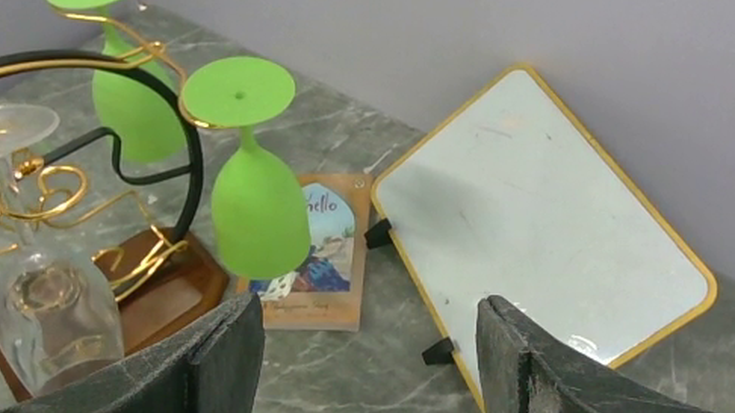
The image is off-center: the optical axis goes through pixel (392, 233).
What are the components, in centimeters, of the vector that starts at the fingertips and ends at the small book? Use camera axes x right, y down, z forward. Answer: -7.0, 4.7, 44.1
